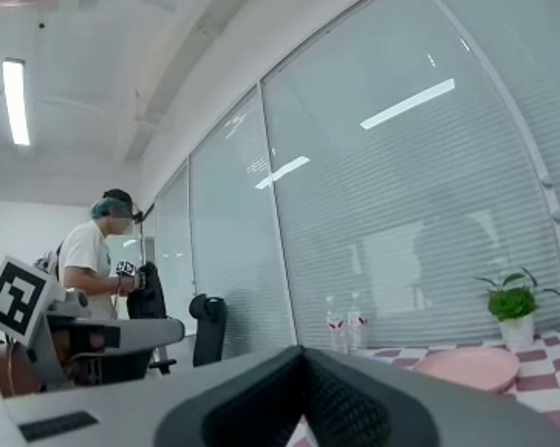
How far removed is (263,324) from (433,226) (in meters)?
1.01

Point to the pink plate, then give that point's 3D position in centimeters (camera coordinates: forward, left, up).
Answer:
(466, 371), at (38.9, -43.8, -35.6)

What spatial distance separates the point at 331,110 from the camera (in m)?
1.02

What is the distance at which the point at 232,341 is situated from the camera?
4.890 feet

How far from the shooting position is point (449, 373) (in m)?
0.41

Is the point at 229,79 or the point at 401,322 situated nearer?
the point at 401,322

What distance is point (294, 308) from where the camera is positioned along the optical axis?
3.602ft

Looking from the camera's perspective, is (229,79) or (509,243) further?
(229,79)

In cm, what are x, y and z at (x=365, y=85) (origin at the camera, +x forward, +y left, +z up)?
(89.5, -35.8, 60.6)

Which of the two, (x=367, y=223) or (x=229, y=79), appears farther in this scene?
(x=229, y=79)

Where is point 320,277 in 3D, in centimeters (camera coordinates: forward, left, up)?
(100.5, -18.0, -24.1)

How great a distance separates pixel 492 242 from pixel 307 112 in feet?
3.27

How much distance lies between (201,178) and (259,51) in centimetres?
106.9

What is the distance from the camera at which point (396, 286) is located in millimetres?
761

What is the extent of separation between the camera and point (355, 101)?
0.93m

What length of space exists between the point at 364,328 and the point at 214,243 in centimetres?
123.1

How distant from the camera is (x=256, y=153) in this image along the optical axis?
1.40 meters

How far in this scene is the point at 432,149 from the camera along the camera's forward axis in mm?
695
